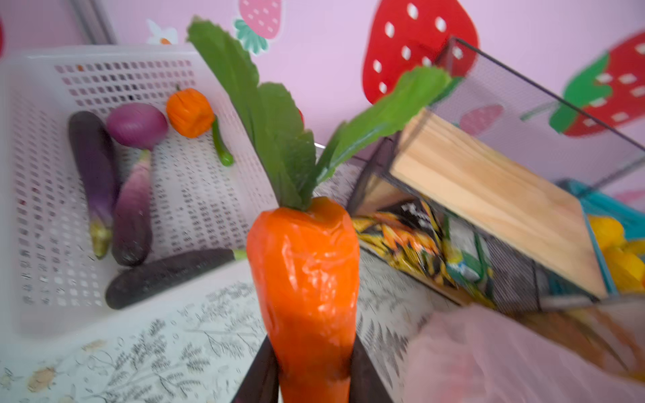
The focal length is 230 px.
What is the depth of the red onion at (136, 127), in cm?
31.7
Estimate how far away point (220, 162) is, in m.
0.39
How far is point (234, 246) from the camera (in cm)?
33.2
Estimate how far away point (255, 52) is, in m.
0.37
